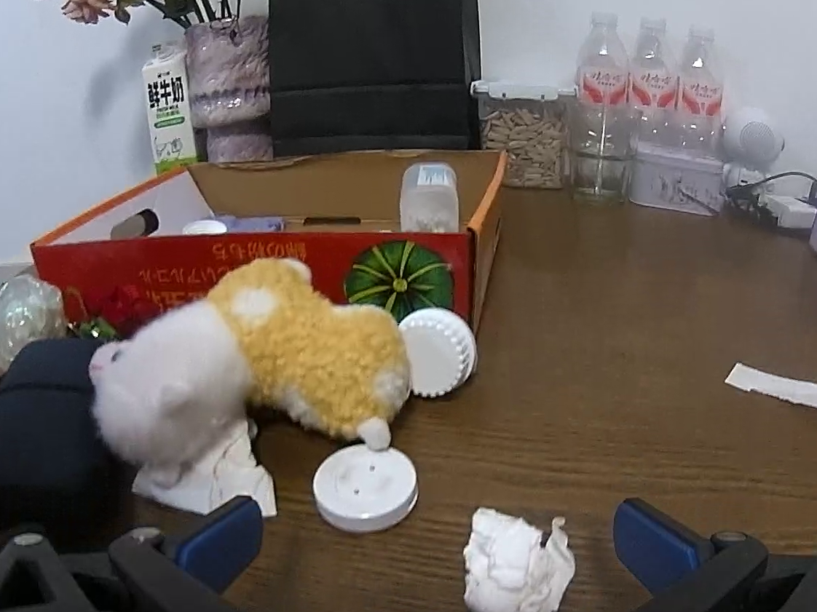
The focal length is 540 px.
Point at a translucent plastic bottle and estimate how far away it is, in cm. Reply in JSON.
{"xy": [700, 82], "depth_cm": 53.8}
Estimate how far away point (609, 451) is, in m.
0.23
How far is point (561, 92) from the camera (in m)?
0.54
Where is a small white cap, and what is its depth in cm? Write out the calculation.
Position in the image: (364, 490)
Opposite edges: (314, 492), (416, 483)
Span in the image = sqrt((416 - 314)**2 + (492 - 483)**2) = 102 px
Physical span ~ 4.0 cm
Depth = focal length * physical span / span in the image = 540 * 4.0 / 102 = 21.2 cm
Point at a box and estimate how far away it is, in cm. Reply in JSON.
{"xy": [336, 204], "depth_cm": 49.9}
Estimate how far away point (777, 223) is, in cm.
51.9
